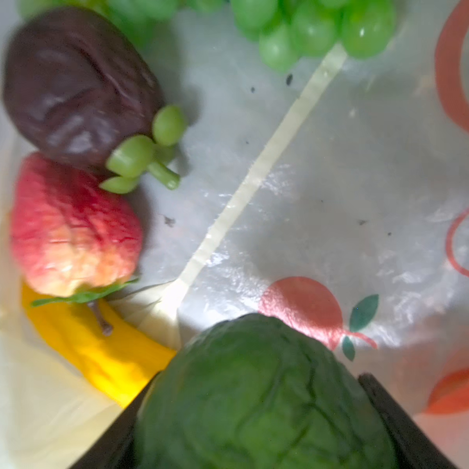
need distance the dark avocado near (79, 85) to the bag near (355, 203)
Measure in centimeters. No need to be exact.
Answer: About 12 centimeters
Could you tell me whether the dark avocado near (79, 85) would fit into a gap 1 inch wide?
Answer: Nope
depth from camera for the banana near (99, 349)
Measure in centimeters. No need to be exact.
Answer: About 13 centimeters
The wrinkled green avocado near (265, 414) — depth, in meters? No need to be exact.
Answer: About 0.06 meters
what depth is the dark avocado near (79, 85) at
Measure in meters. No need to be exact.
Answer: About 0.10 meters
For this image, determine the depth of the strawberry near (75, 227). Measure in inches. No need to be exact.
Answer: About 4 inches
